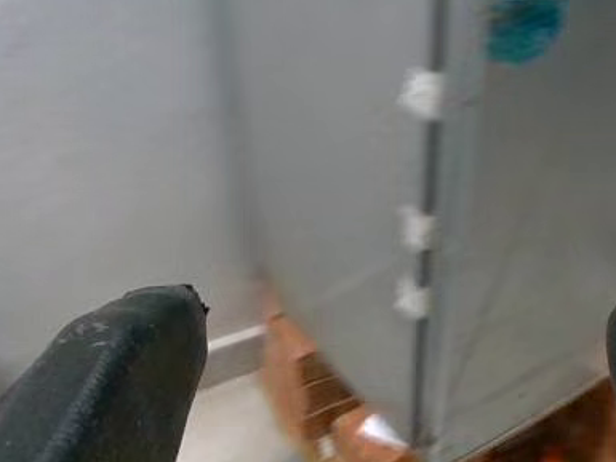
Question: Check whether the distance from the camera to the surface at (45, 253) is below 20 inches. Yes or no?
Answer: no

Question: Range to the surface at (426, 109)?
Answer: 19.9 inches

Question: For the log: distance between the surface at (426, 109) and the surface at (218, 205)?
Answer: 21.8 inches

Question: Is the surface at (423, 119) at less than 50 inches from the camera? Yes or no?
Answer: yes

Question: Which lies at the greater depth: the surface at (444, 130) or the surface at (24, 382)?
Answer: the surface at (444, 130)

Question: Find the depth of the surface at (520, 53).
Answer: 18.5 inches

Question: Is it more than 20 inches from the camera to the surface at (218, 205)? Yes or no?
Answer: yes

